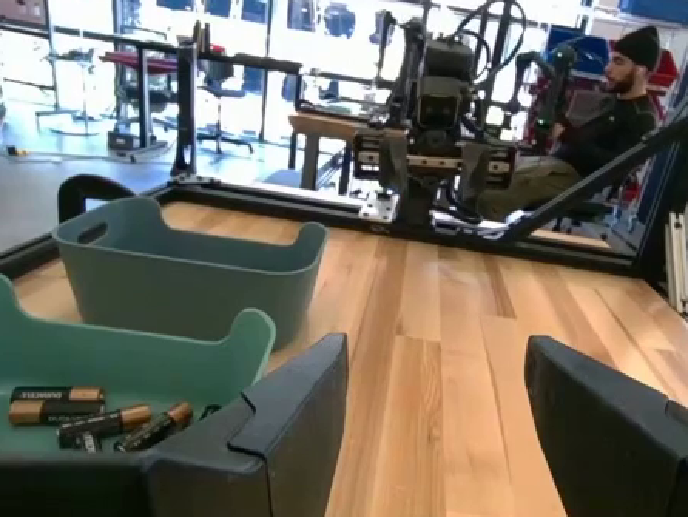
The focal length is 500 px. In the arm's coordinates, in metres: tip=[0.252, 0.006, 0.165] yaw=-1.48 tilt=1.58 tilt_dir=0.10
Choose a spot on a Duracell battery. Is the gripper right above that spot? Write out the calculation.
Duracell battery: at (30, 412)
Going straight down, the gripper lands: below the image
Offset right in the image ≈ -0.211 m
Offset up in the image ≈ 0.152 m
Image right, in the arm's axes = (cos(yaw), sin(yaw)) = (cos(-1.48), sin(-1.48)) = (0.091, -0.996)
Image up, in the arm's axes = (-sin(yaw), cos(yaw)) = (0.996, 0.091)
Move = offset right · image right + offset up · image up = -0.211 · (0.091, -0.996) + 0.152 · (0.996, 0.091) = (0.132, 0.224) m
Goal = tip + move = (0.252, 0.006) + (0.132, 0.224) = (0.384, 0.230) m
Length of the move = √(0.132² + 0.224²) = 0.260 m
Lined up (within 0.02 m)? 0.260 ≥ 0.02, so no
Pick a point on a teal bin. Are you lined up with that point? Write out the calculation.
Teal bin: at (167, 281)
Going straight down, the gripper lands: below the image
Offset right in the image ≈ -0.172 m
Offset up in the image ≈ 0.252 m
Image right, in the arm's axes = (cos(yaw), sin(yaw)) = (cos(-1.48), sin(-1.48)) = (0.091, -0.996)
Image up, in the arm's axes = (-sin(yaw), cos(yaw)) = (0.996, 0.091)
Move = offset right · image right + offset up · image up = -0.172 · (0.091, -0.996) + 0.252 · (0.996, 0.091) = (0.235, 0.194) m
Goal = tip + move = (0.252, 0.006) + (0.235, 0.194) = (0.487, 0.200) m
Length of the move = √(0.235² + 0.194²) = 0.305 m
Lined up (within 0.02 m)? 0.305 ≥ 0.02, so no
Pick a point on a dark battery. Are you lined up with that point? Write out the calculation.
Dark battery: at (116, 422)
Going straight down, the gripper lands: below the image
Offset right in the image ≈ -0.161 m
Offset up in the image ≈ 0.153 m
Image right, in the arm's axes = (cos(yaw), sin(yaw)) = (cos(-1.48), sin(-1.48)) = (0.091, -0.996)
Image up, in the arm's axes = (-sin(yaw), cos(yaw)) = (0.996, 0.091)
Move = offset right · image right + offset up · image up = -0.161 · (0.091, -0.996) + 0.153 · (0.996, 0.091) = (0.138, 0.174) m
Goal = tip + move = (0.252, 0.006) + (0.138, 0.174) = (0.390, 0.180) m
Length of the move = √(0.138² + 0.174²) = 0.222 m
Lined up (within 0.02 m)? 0.222 ≥ 0.02, so no
